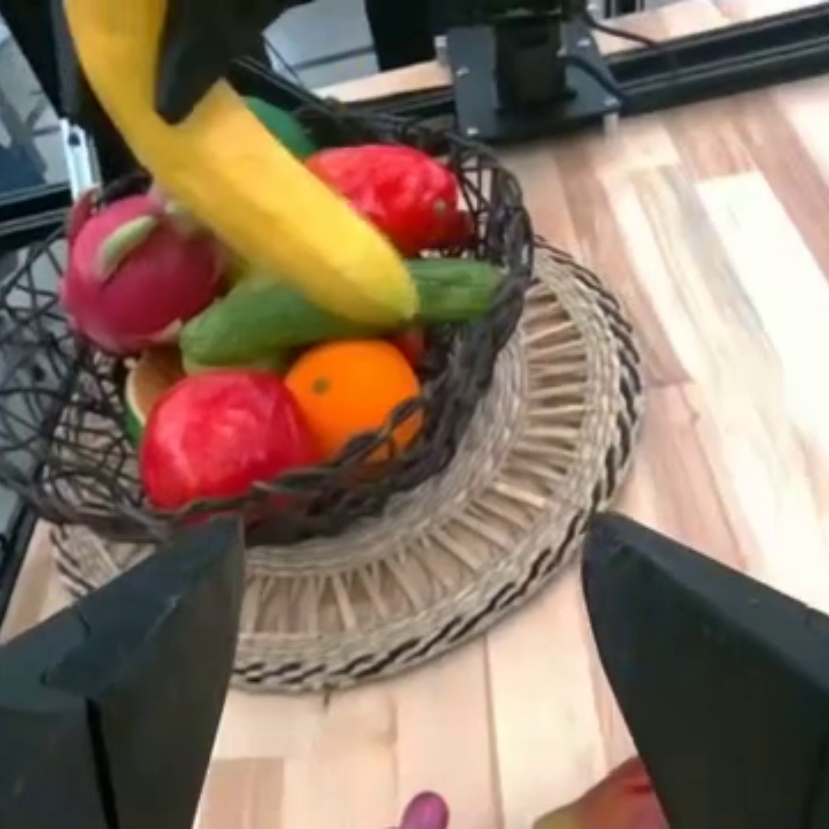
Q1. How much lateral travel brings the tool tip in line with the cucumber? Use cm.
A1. Left: 2.5 cm

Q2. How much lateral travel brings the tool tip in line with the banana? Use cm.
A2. Left: 5.3 cm

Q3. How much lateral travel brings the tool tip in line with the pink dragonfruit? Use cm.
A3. Left: 12.8 cm

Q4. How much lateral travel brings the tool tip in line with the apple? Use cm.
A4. Left: 6.8 cm

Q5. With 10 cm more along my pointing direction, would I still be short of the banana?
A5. Yes

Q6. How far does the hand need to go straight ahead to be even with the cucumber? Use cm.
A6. 25.8 cm

